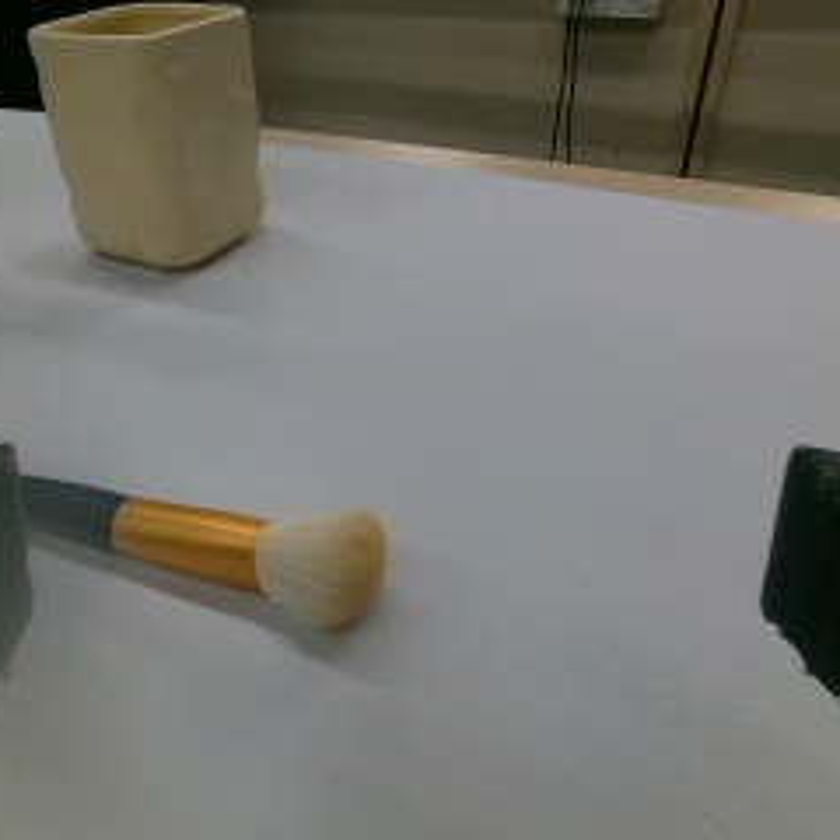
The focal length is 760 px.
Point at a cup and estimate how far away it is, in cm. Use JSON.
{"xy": [148, 61], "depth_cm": 31.4}
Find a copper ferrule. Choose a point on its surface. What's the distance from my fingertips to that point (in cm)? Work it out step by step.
Where the fingertips would meet: pixel (384, 462), depth ~ 11.2 cm
Copper ferrule: pixel (194, 540), depth ~ 20.4 cm
Forward = object depth - fingertip depth = 20.4 - 11.2 = 9.2 cm
Right of the fingertips ~ -4.4 cm
Down from the fingertips ~ 2.6 cm
Total distance = sqrt(forward**2 + right**2 + down**2) = sqrt(9.2**2 + (-4.4)**2 + 2.6**2) = 10.5 cm
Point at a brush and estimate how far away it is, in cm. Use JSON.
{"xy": [306, 561], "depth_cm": 18.5}
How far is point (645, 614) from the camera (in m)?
0.194
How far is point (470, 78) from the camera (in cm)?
147.2
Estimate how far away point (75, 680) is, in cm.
18.8
